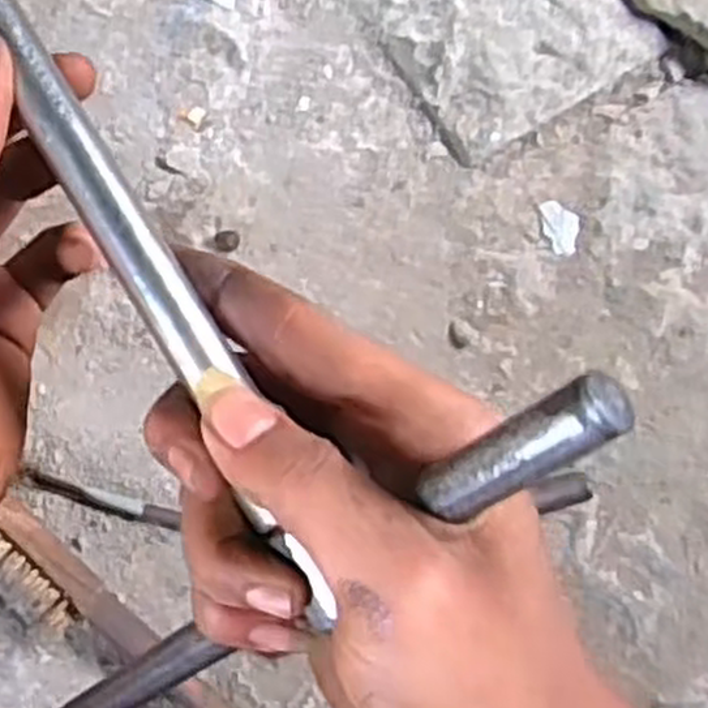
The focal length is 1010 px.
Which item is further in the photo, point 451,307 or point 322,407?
point 451,307

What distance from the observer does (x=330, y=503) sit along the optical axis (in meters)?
0.217

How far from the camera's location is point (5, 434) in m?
0.276

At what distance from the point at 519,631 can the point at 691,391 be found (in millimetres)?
509

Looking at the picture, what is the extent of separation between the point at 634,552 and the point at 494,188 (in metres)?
0.251

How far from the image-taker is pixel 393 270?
2.270 ft

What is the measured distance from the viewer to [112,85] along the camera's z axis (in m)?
0.673

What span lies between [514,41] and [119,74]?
0.265 m

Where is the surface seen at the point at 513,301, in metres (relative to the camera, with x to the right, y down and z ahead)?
(0.100, -0.033, 0.693)

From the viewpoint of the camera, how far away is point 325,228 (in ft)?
2.256

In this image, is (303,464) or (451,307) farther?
(451,307)

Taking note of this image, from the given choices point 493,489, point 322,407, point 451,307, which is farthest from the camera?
point 451,307

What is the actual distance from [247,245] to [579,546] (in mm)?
282

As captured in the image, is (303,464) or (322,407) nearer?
(303,464)

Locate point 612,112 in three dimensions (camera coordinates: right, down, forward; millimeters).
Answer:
(170, -163, 738)

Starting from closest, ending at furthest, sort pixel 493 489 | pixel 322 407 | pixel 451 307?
pixel 493 489 < pixel 322 407 < pixel 451 307

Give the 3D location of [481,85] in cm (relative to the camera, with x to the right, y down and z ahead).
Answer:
(8.1, -17.8, 70.8)

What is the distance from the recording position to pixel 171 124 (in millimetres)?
678

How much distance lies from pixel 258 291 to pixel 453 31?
503 millimetres

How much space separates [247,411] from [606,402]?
0.263 feet

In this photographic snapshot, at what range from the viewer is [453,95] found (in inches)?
27.79

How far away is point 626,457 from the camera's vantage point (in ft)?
2.201

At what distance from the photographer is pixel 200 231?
66.9cm
